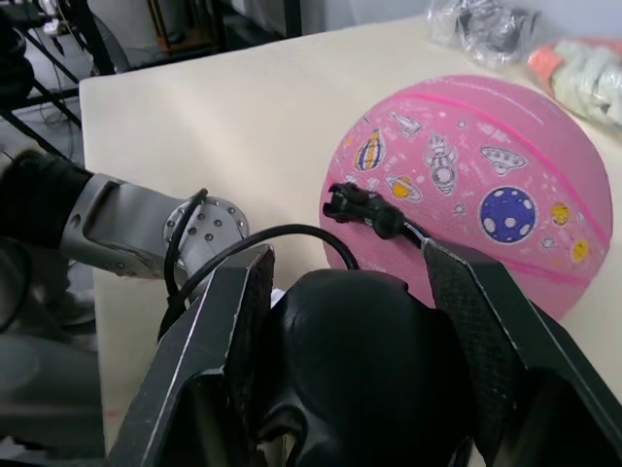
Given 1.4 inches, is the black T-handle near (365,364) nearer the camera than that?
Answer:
no
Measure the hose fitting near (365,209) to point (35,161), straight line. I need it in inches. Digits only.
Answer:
8.0
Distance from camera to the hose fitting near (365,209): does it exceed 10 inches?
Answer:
no
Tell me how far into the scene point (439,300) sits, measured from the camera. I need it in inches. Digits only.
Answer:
3.4
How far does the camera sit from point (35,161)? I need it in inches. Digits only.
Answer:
9.2
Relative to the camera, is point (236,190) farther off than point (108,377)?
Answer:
yes
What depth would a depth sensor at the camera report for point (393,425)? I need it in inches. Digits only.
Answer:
2.4
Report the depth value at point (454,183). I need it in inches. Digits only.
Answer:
7.2
